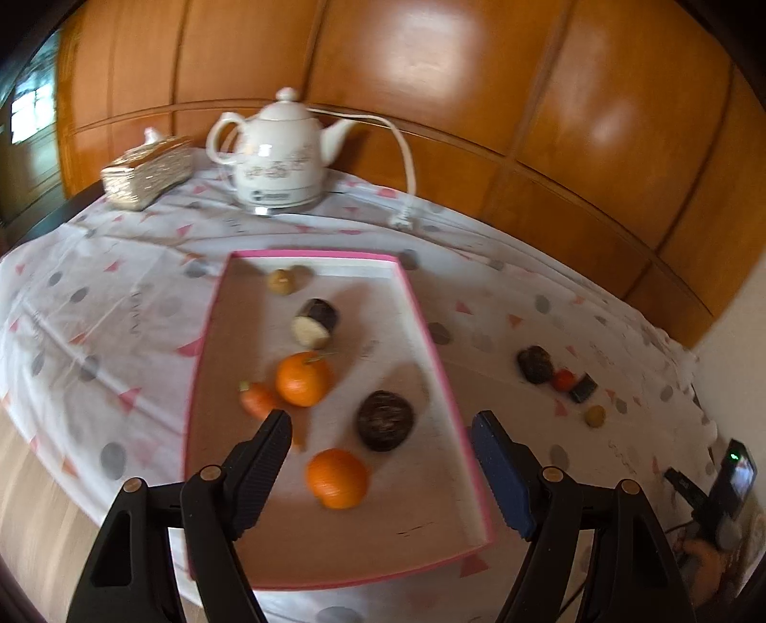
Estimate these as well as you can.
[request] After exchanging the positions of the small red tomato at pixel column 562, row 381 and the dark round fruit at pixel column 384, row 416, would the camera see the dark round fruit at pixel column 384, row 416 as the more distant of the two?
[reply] Yes.
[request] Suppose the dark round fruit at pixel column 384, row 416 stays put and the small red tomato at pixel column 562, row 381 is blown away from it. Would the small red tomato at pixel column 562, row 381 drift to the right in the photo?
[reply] Yes.
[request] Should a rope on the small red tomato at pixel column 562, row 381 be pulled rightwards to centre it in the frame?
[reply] No.
